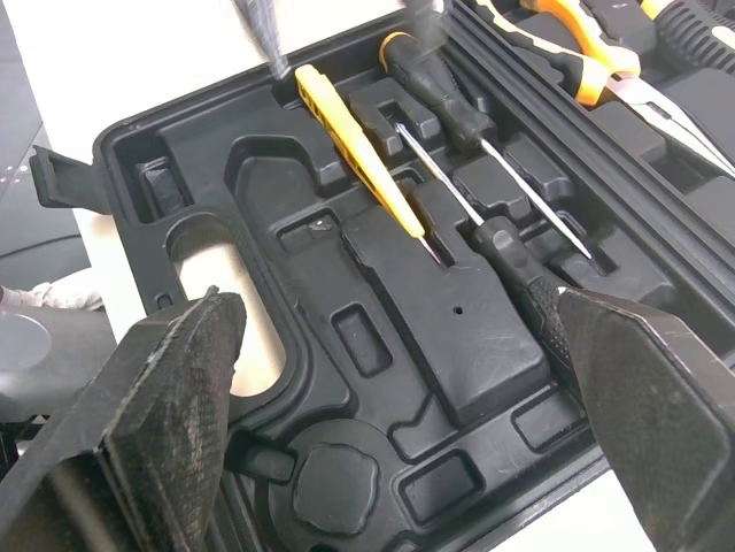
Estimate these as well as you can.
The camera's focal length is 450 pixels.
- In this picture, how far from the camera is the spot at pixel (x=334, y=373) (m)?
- 0.159 metres
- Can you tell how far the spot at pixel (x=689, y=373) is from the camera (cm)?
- 6.1 centimetres
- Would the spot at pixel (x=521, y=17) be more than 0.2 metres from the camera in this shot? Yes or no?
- yes
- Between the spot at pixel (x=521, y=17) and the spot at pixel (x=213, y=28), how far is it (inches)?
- 7.5 inches
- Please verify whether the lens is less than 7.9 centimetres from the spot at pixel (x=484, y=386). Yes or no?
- no
